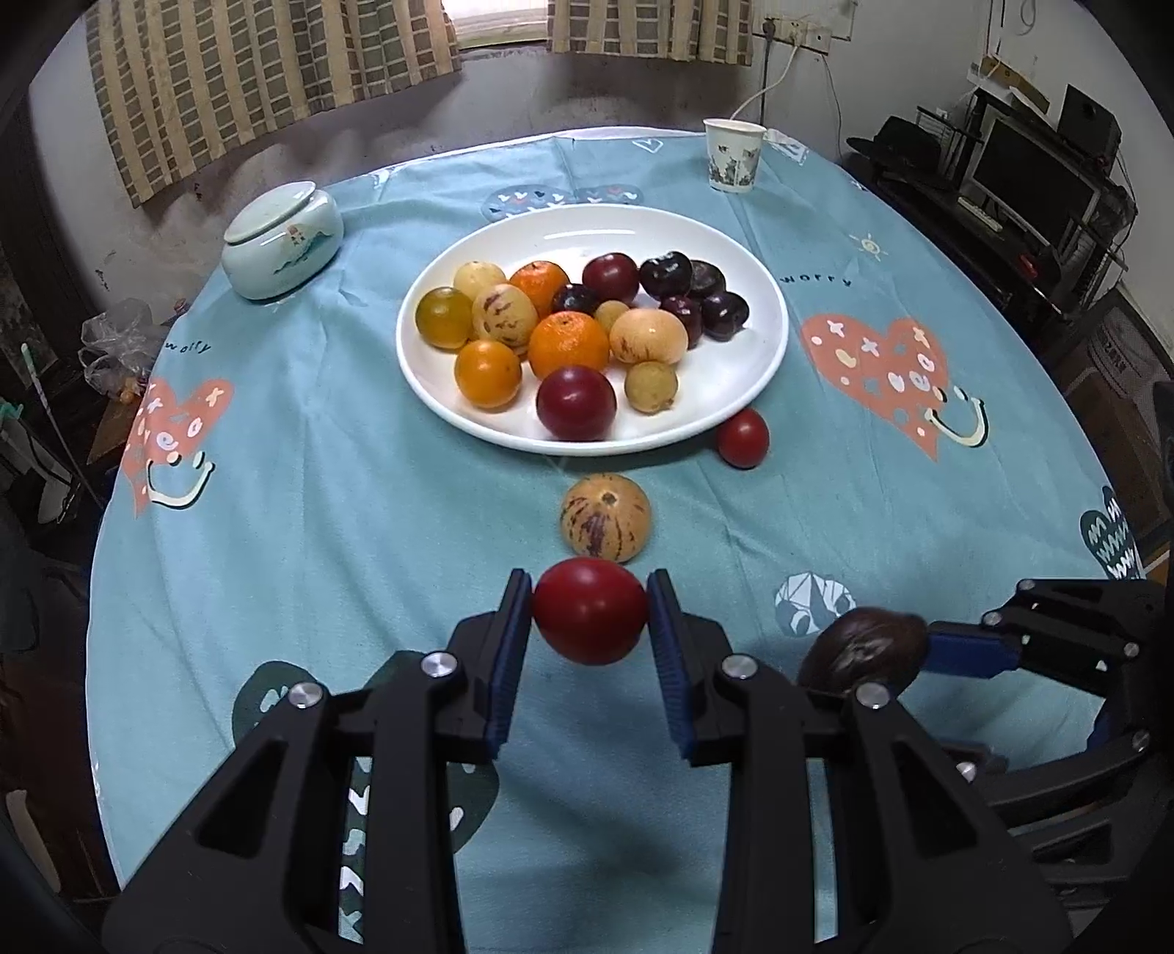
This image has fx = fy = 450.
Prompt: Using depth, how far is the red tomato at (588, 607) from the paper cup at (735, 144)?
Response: 19.4 in.

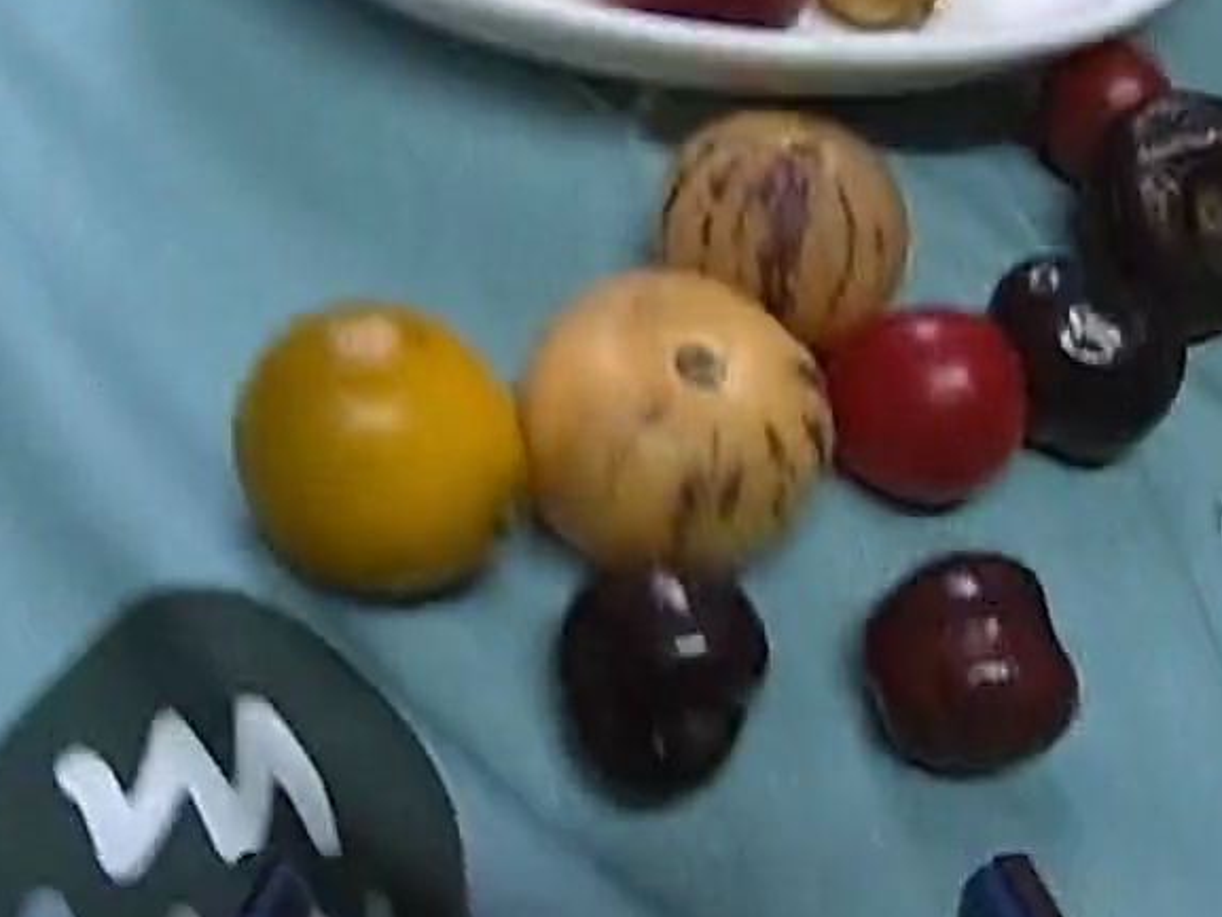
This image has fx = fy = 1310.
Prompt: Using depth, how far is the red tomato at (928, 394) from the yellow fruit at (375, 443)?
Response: 3.2 in.

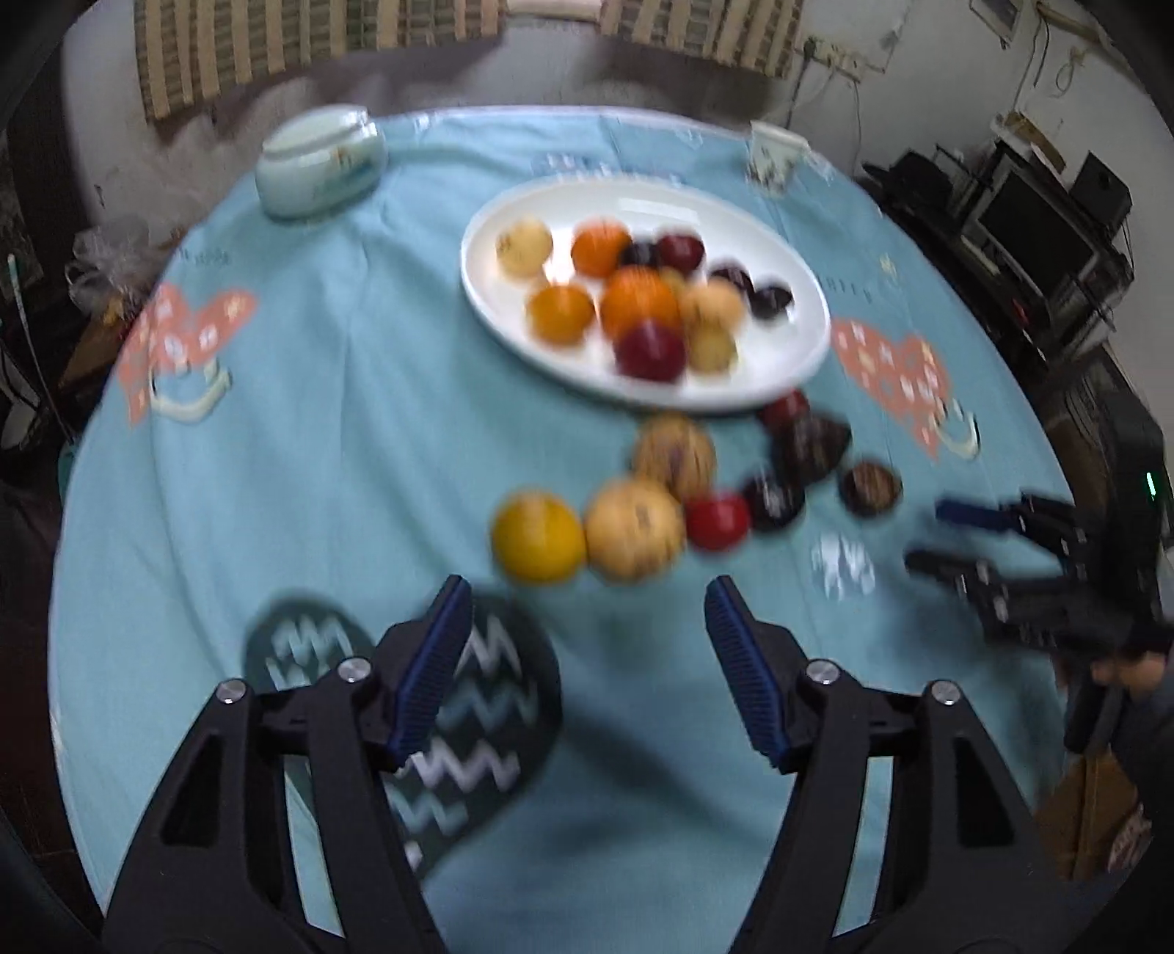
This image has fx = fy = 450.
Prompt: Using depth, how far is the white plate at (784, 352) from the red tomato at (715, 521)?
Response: 5.7 in.

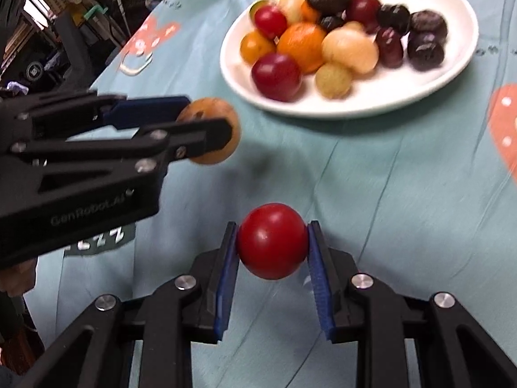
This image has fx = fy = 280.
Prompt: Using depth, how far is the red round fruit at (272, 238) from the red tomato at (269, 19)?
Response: 7.6 in.

